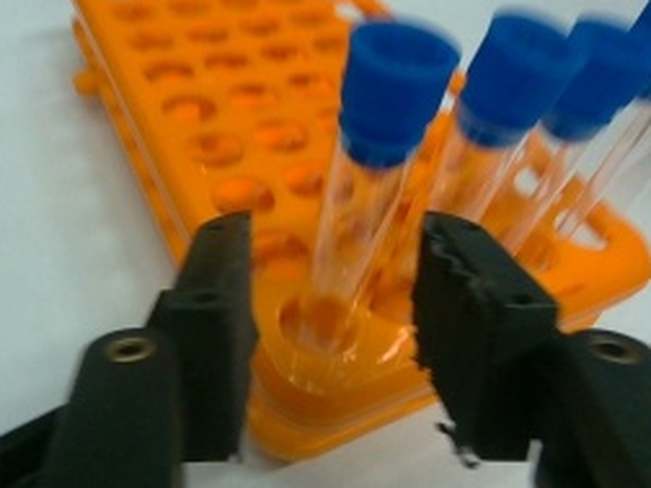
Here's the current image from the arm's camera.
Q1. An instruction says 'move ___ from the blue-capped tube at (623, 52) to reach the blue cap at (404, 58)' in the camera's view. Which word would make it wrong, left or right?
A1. right

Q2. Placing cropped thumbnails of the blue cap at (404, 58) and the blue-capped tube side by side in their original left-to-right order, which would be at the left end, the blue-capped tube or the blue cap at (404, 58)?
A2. the blue cap

